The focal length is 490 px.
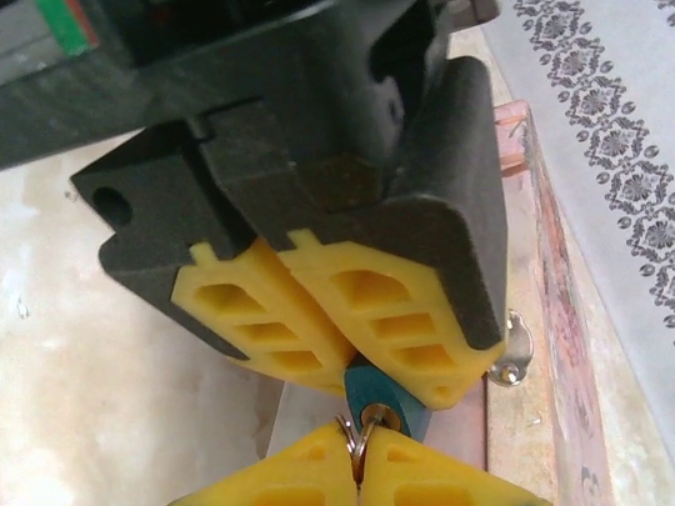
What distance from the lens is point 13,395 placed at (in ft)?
0.582

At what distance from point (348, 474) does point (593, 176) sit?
606 mm

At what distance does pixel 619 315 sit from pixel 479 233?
576 mm

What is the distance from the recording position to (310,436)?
0.085 m

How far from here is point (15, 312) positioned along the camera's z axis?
190 mm

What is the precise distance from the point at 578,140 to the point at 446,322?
612 mm

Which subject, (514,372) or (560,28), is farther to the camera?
(560,28)

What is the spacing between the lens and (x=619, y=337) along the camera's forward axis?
539 mm

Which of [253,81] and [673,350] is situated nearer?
[253,81]

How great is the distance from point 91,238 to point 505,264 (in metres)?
0.195

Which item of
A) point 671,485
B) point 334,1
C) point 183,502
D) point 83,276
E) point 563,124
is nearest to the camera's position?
point 334,1

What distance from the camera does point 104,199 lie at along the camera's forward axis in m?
0.069

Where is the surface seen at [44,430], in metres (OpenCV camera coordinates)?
(-0.107, 0.065, 0.178)

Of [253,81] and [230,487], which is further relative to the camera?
[230,487]

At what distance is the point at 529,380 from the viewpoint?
116mm

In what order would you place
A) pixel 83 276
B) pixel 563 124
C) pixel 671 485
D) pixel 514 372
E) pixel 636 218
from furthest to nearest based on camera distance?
pixel 563 124, pixel 636 218, pixel 671 485, pixel 83 276, pixel 514 372

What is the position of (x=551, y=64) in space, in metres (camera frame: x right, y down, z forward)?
(0.276, -0.242, 0.629)

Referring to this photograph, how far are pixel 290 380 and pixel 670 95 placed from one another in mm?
598

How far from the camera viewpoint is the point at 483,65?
0.316 ft

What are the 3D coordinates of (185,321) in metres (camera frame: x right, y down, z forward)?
(-0.026, 0.012, 0.086)

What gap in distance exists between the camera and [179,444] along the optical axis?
0.204m

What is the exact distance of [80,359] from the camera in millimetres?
196

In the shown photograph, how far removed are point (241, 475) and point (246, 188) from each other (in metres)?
0.044
